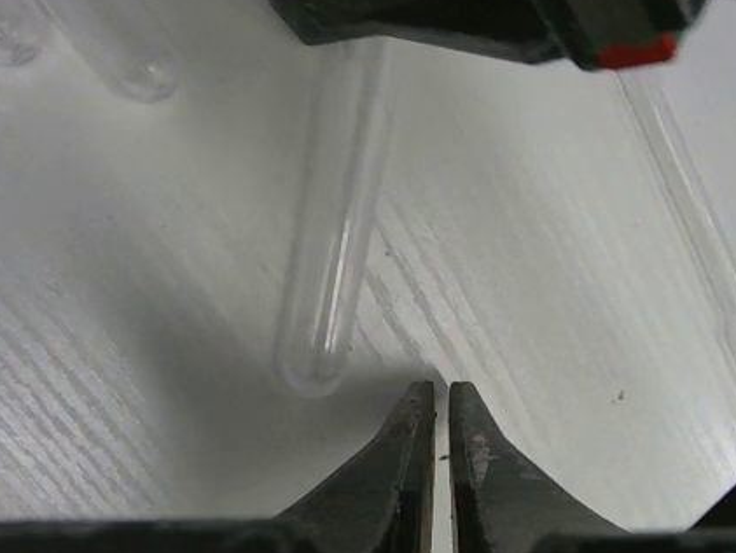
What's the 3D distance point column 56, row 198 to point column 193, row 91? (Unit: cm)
about 3.2 centimetres
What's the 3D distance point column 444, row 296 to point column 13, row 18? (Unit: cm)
about 9.6 centimetres
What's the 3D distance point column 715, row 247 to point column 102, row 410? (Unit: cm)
about 14.8 centimetres
